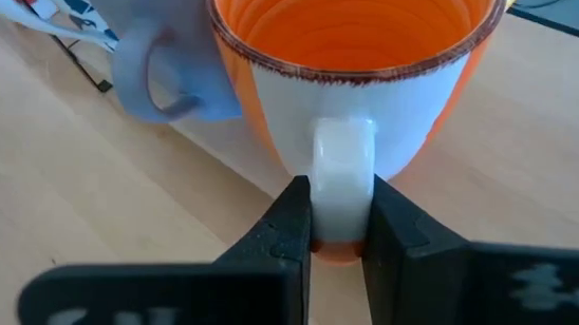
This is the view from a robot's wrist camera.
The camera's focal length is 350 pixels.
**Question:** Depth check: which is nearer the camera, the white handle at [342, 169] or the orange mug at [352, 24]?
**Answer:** The white handle.

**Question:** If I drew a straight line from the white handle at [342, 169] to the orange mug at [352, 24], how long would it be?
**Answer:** 7.9 centimetres.

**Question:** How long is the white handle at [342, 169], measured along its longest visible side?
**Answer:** 3.2 centimetres.

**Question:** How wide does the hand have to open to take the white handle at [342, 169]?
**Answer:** 1.6 centimetres.

